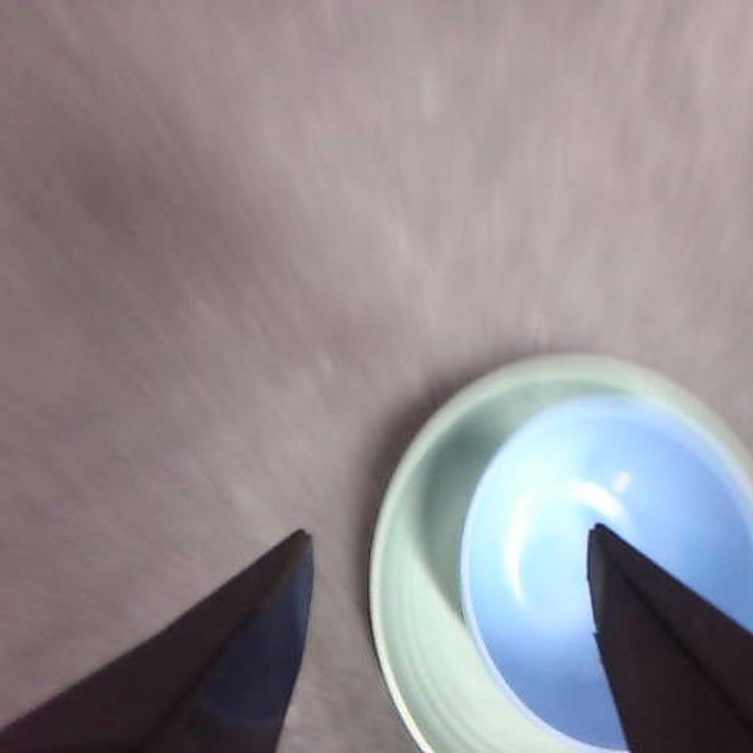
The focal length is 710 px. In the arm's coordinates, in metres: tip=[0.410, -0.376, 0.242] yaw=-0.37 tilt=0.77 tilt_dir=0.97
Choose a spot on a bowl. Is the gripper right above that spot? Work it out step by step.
Bowl: at (543, 557)
Where the gripper would land: (355, 624)
Error right in the picture ≈ 0.089 m
Error up in the picture ≈ 0.030 m
Picture right, in the arm's axes = (cos(yaw), sin(yaw)) = (cos(-0.37), sin(-0.37)) = (0.932, -0.362)
Picture up, in the arm's axes = (-sin(yaw), cos(yaw)) = (0.362, 0.932)
Move = error right · picture right + error up · picture up = 0.089 · (0.932, -0.362) + 0.030 · (0.362, 0.932) = (0.094, -0.004) m
Target = tip + move = (0.410, -0.376) + (0.094, -0.004) = (0.504, -0.380) m
Distance to move = √(0.094² + (-0.004)²) = 0.094 m
Lined up (within 0.02 m)? 0.094 ≥ 0.02, so no
